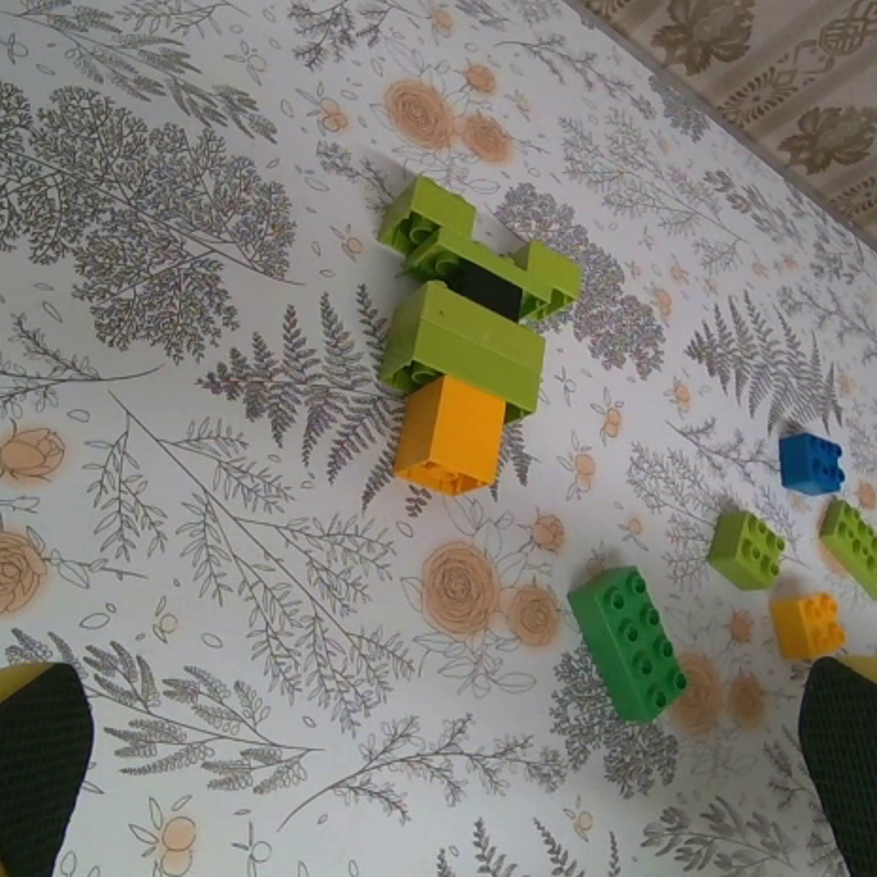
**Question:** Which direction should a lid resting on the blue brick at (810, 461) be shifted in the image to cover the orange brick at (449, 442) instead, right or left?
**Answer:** left

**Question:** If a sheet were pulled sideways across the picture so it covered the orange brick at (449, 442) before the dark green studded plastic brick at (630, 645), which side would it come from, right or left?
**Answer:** left

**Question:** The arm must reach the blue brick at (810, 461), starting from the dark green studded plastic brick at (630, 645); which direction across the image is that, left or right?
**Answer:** right

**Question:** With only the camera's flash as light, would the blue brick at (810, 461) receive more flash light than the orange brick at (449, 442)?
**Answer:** no

